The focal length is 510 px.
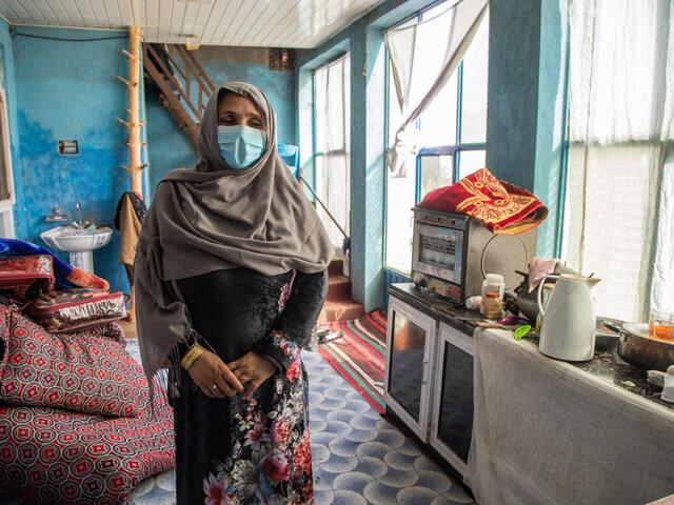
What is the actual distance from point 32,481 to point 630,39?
285cm

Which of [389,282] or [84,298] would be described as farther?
[389,282]

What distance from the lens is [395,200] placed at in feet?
14.6

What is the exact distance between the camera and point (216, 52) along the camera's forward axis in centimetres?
599

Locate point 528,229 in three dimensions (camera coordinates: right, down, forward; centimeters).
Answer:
(82, -10, 219)

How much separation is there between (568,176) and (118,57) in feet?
13.1

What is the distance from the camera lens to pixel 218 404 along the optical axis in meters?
1.33

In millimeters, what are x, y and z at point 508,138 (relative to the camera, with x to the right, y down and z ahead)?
(865, -578, 2584)

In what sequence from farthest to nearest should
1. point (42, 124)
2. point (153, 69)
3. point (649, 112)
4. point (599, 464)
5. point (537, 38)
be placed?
point (153, 69) → point (42, 124) → point (537, 38) → point (649, 112) → point (599, 464)

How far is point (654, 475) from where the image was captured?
124cm

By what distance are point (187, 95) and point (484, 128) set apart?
3.74 metres

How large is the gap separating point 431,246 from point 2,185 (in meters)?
3.45

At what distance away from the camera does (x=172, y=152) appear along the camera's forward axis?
232 inches

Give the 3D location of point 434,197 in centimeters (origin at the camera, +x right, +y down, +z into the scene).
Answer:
(45, -26, 238)

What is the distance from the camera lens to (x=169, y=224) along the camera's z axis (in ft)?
4.22

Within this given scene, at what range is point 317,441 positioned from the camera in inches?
102

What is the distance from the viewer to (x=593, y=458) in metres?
1.40

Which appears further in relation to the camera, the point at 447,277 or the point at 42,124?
the point at 42,124

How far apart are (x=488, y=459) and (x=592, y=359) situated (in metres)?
0.54

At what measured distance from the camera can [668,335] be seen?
1.46 m

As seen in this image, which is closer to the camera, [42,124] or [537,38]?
[537,38]

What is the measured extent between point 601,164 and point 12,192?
4.21 m

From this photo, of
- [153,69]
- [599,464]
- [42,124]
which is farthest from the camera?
[153,69]
